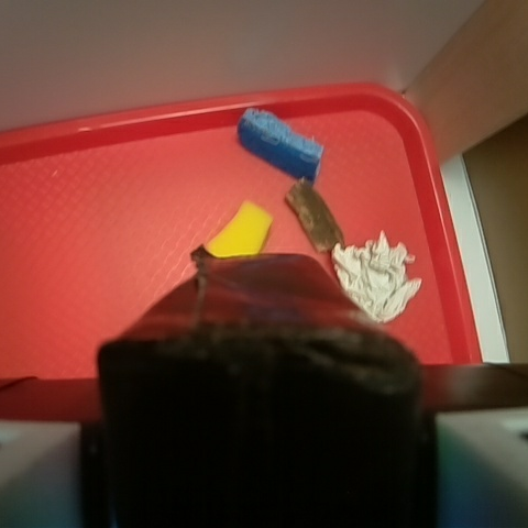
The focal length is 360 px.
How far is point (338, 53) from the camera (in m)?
0.265
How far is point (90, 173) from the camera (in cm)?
29.0
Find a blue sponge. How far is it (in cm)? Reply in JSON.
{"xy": [265, 134], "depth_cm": 28.1}
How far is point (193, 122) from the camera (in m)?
0.296
